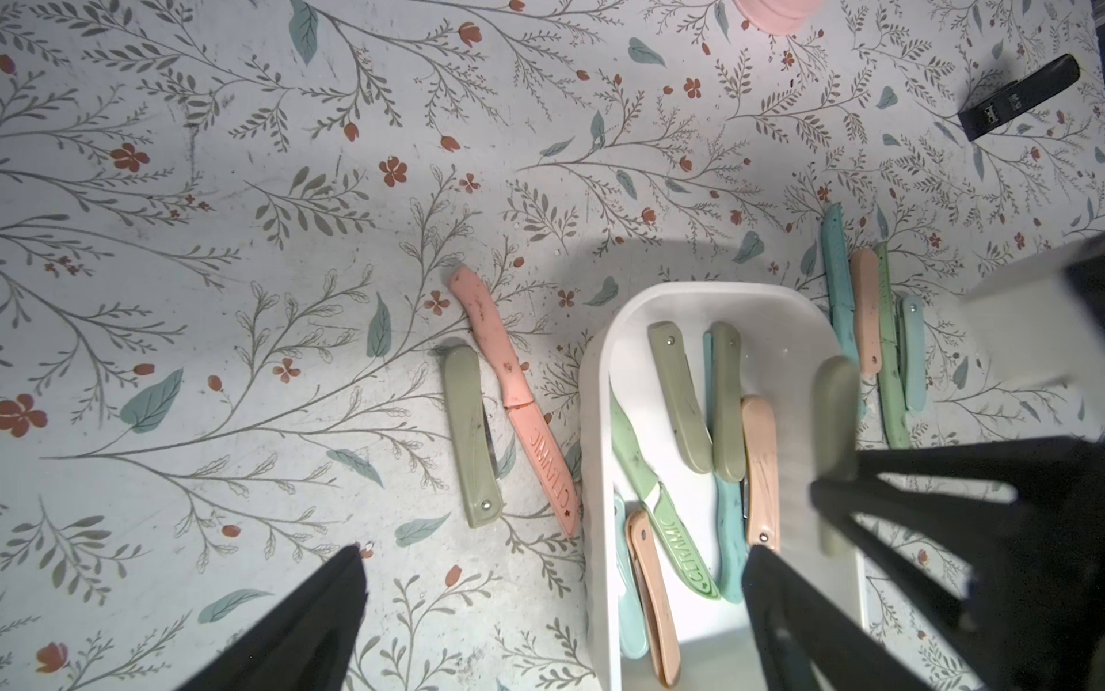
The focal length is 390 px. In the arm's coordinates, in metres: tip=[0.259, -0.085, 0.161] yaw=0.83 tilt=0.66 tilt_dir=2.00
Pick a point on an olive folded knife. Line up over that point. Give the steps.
Olive folded knife: at (468, 436)
Spot straight below the gripper: (484, 468)
Offset right in the image ≈ -0.009 m
Offset up in the image ≈ 0.017 m
Image right, in the arm's axes = (cos(yaw), sin(yaw)) = (cos(0.83), sin(0.83)) = (0.675, 0.738)
Image up, in the arm's axes = (-sin(yaw), cos(yaw)) = (-0.738, 0.675)
Move = offset right × image right + offset up × image up = -0.009 × (0.675, 0.738) + 0.017 × (-0.738, 0.675) = (-0.019, 0.005) m
New position = tip + move = (0.259, -0.085) + (-0.019, 0.005) = (0.240, -0.080) m
Distance to move = √((-0.019)² + 0.005²) = 0.01965 m
Lined up already (within 0.02 m)? 0.01965 < 0.02, so yes
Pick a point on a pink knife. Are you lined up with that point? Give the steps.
Pink knife: at (514, 412)
Spot straight below the gripper: (484, 468)
Offset right in the image ≈ 0.018 m
Offset up in the image ≈ 0.030 m
Image right, in the arm's axes = (cos(yaw), sin(yaw)) = (cos(0.83), sin(0.83)) = (0.675, 0.738)
Image up, in the arm's axes = (-sin(yaw), cos(yaw)) = (-0.738, 0.675)
Move = offset right × image right + offset up × image up = 0.018 × (0.675, 0.738) + 0.030 × (-0.738, 0.675) = (-0.010, 0.034) m
New position = tip + move = (0.259, -0.085) + (-0.010, 0.034) = (0.249, -0.051) m
Distance to move = √((-0.010)² + 0.034²) = 0.035 m
Lined up (within 0.02 m)? 0.035 ≥ 0.02, so no
